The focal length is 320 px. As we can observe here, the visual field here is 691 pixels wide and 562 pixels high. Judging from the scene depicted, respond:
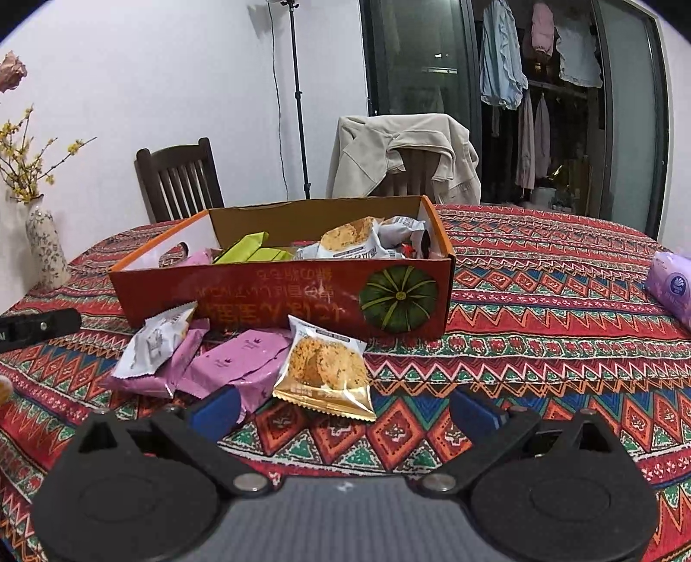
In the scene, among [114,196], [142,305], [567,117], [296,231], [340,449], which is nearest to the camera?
[340,449]

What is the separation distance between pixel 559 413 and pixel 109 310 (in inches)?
19.27

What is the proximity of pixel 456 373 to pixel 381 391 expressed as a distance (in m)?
0.056

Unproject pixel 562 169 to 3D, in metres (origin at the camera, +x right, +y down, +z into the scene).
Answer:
(2.478, -1.636, 2.807)

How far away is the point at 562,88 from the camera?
2032 millimetres

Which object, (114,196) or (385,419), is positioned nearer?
(385,419)

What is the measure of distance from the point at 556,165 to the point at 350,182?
3.008 metres

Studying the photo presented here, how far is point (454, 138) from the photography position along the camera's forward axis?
0.983m

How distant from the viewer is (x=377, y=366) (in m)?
0.230

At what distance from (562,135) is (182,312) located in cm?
386.8

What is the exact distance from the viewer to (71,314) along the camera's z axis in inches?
6.46

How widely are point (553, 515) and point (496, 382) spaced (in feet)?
0.589

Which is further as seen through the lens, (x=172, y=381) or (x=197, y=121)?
(x=197, y=121)

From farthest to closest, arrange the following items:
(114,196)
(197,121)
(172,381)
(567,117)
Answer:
(567,117) > (197,121) > (114,196) > (172,381)

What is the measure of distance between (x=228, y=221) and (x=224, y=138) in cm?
103.2

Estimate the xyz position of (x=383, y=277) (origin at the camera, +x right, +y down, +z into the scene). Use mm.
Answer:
(26, -24, 227)

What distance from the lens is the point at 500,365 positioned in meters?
0.217

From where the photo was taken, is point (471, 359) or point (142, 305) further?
point (142, 305)

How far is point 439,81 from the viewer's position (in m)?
1.572

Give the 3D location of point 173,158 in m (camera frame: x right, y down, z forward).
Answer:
(-0.590, -0.523, 0.888)

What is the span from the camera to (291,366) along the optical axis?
189mm

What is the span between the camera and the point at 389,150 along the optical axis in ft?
3.468

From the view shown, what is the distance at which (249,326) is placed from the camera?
269mm
